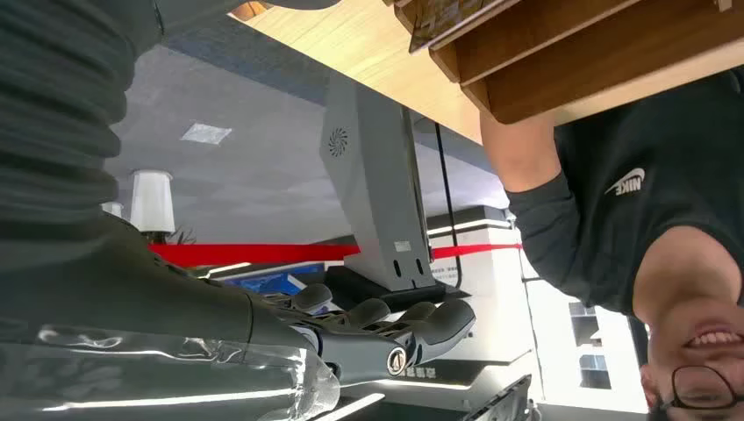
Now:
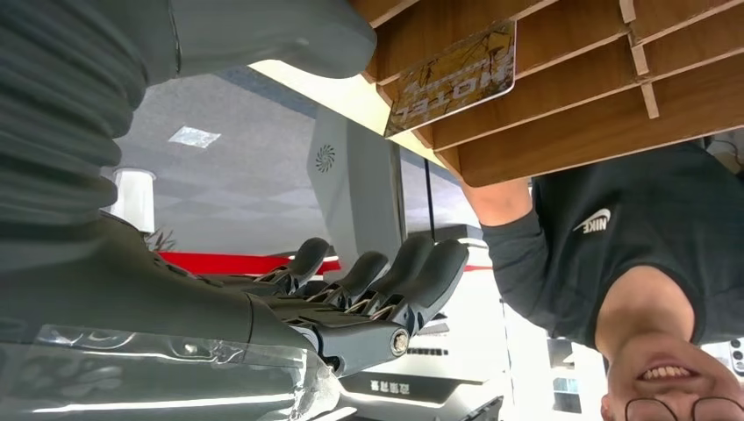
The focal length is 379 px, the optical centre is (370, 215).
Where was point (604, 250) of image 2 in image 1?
[640, 211]
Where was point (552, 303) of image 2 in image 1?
[585, 269]
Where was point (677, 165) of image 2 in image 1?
[716, 116]
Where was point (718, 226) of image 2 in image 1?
out of view
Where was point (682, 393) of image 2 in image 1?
[734, 359]
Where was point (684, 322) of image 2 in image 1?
[731, 283]
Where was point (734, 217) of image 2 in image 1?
out of view
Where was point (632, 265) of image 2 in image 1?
[670, 225]
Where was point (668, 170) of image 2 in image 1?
[706, 122]
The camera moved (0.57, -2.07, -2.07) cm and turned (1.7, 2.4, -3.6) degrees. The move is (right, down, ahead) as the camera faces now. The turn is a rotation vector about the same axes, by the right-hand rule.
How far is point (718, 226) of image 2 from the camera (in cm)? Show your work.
Match in image 1: out of view, so can't triangulate
Depth ≈ 63.2 cm
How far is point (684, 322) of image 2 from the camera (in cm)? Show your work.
Match in image 1: (731, 283)
Lens distortion: small
With the camera's turn undone = (731, 283) rotated by (-1.7, -2.4, 3.6) degrees = (699, 313)
Parallax in x = 699 - 684 = 15 px
Pixels from centre = 699 - 370 = 329 px
Depth = (focal length × move right - pixels from centre × move ahead) / parallax = (379 × 0.57 - 329 × (-2.07)) / 15 = (216.03 - (-681.03)) / 15 = 897.06 / 15 = 59.8 cm
